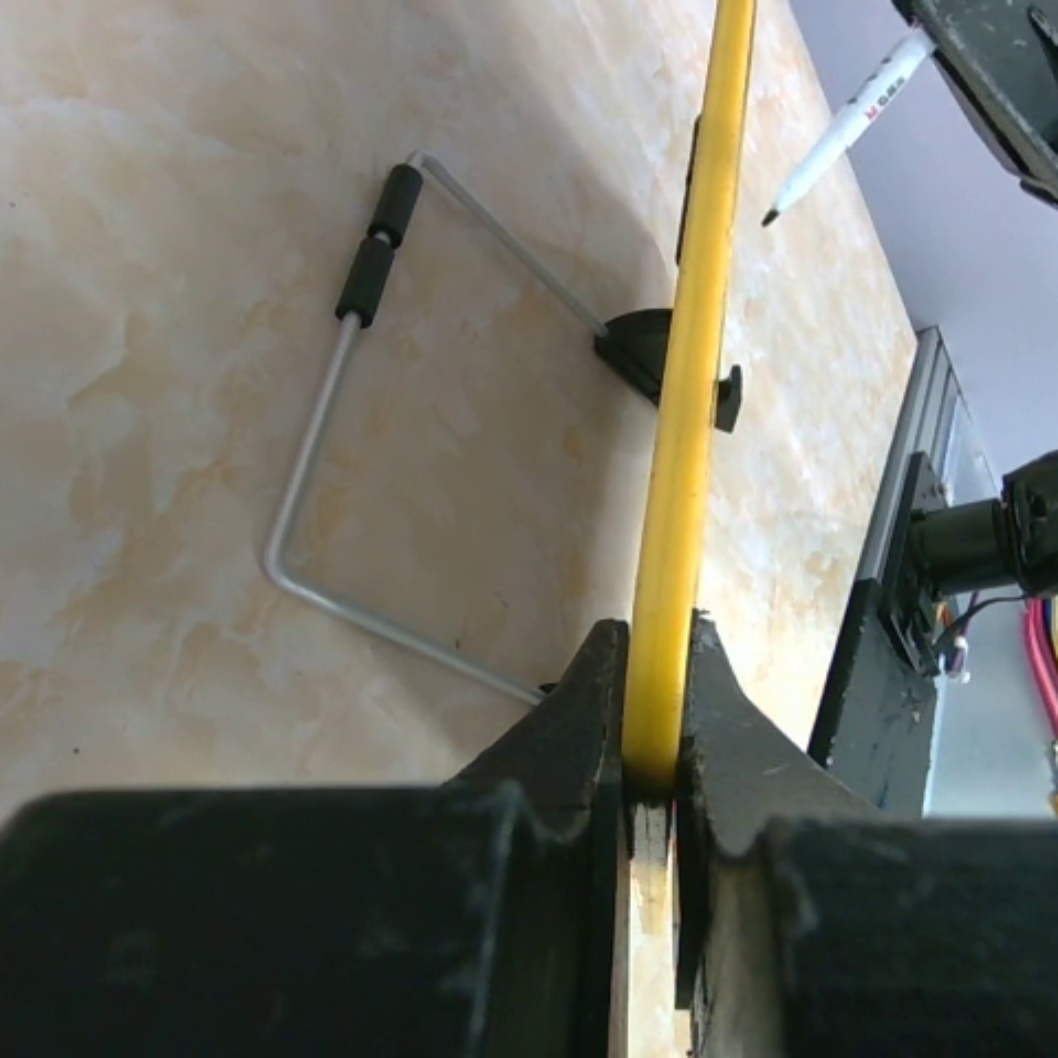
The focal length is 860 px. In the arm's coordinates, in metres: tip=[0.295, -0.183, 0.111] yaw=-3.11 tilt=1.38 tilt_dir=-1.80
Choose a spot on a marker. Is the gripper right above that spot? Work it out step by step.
Marker: at (904, 60)
Spot straight below the gripper: (321, 703)
Error right in the image ≈ 0.082 m
Error up in the image ≈ 0.195 m
Image right, in the arm's axes = (cos(yaw), sin(yaw)) = (cos(-3.11), sin(-3.11)) = (-1.000, -0.032)
Image up, in the arm's axes = (-sin(yaw), cos(yaw)) = (0.032, -1.000)
Move = error right × image right + error up × image up = 0.082 × (-1.000, -0.032) + 0.195 × (0.032, -1.000) = (-0.076, -0.198) m
Target = tip + move = (0.295, -0.183) + (-0.076, -0.198) = (0.219, -0.381) m
Length of the move = √((-0.076)² + (-0.198)²) = 0.212 m
Lined up (within 0.02 m)? 0.212 ≥ 0.02, so no
